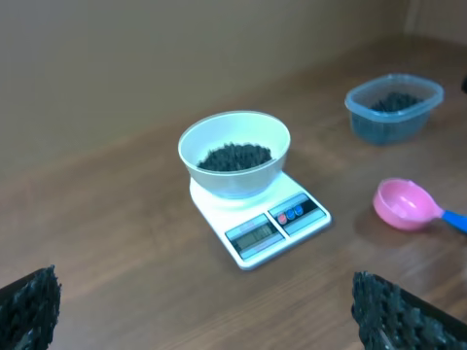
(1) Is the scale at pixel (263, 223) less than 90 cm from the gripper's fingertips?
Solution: Yes
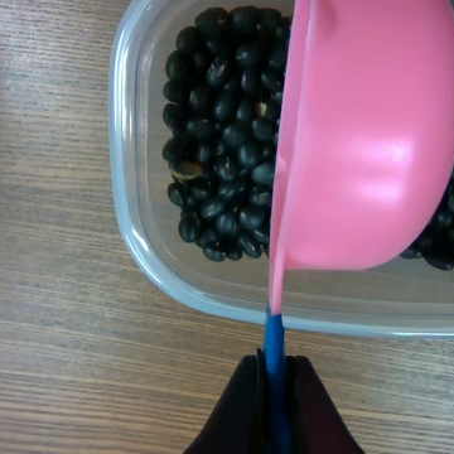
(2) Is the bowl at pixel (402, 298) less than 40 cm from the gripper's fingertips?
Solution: Yes
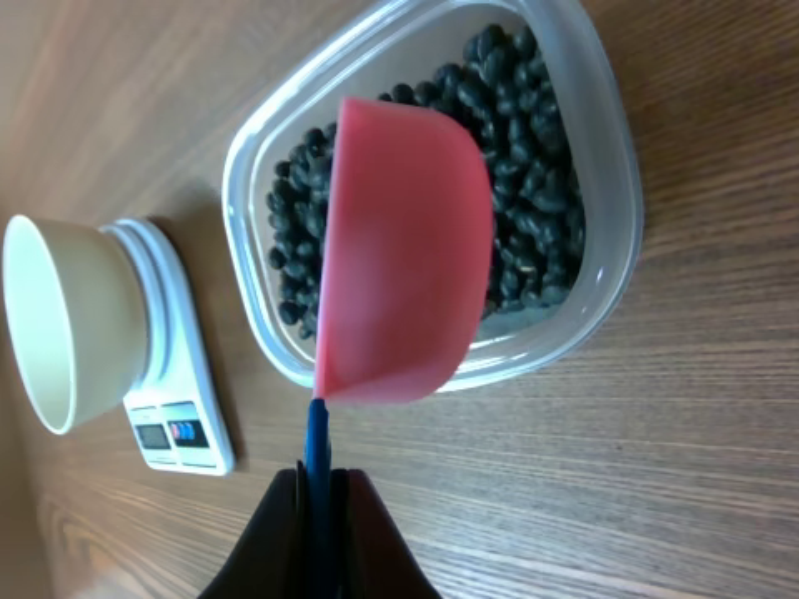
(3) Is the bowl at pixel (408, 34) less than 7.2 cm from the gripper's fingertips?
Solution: No
